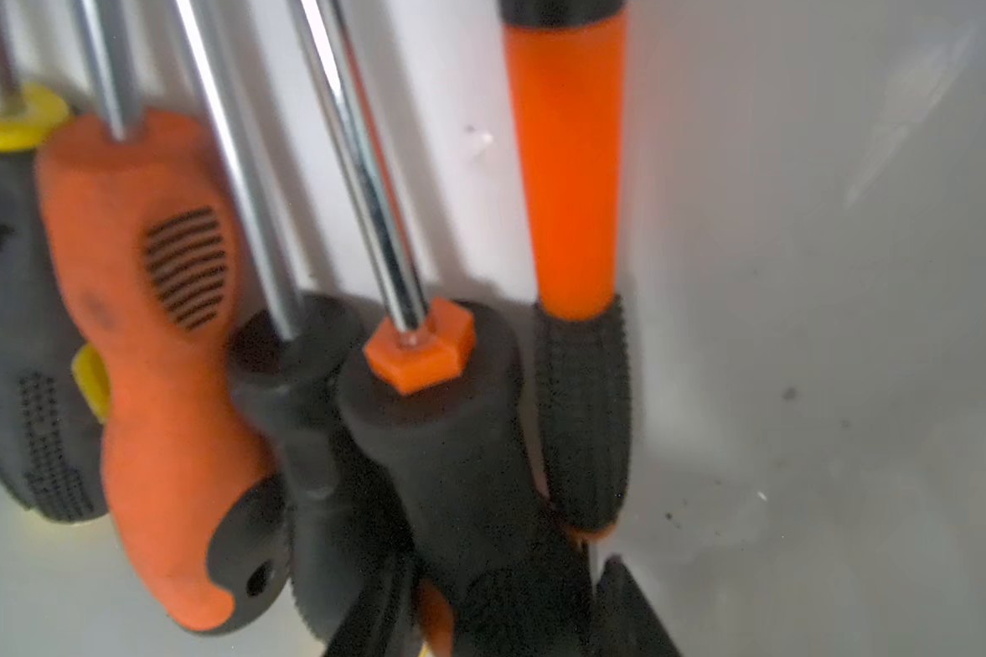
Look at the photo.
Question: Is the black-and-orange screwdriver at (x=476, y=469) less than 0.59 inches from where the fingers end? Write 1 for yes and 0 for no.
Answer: 0

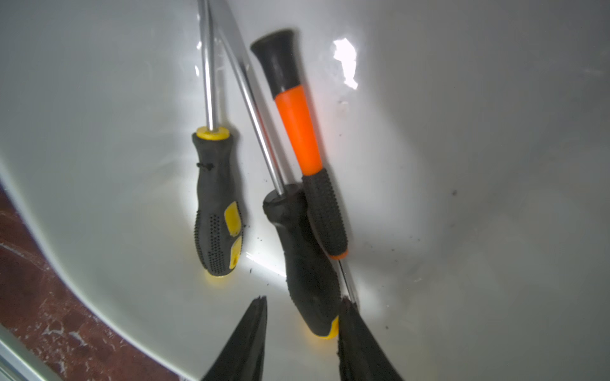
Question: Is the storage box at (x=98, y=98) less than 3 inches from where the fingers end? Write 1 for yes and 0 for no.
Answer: 0

